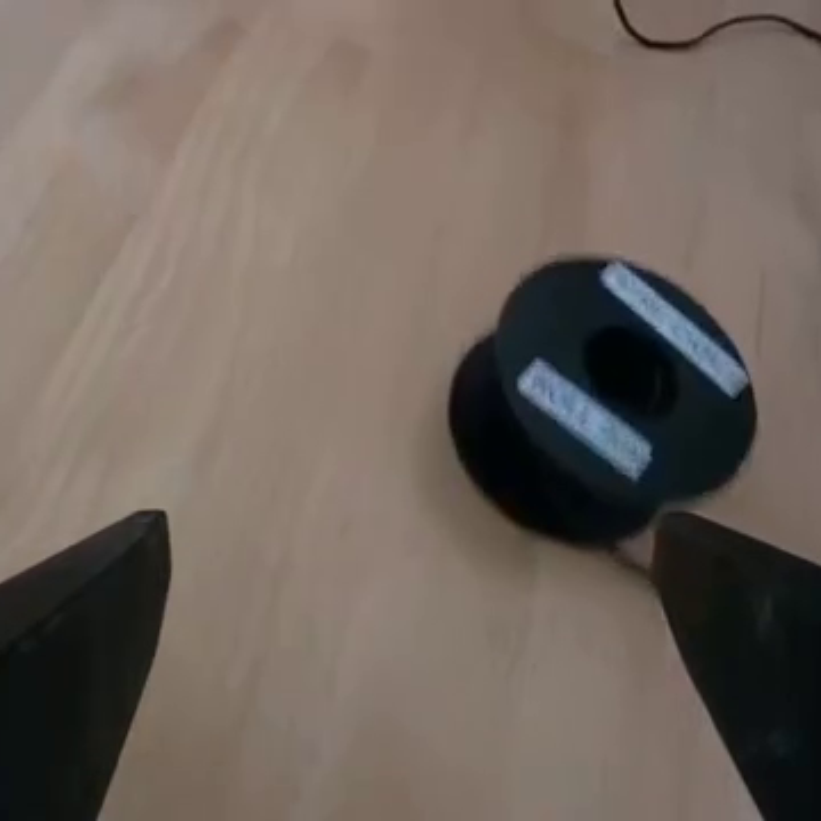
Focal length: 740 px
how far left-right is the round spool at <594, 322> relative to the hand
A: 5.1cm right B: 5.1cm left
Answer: A
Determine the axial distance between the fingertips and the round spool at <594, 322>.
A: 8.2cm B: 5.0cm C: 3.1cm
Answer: A
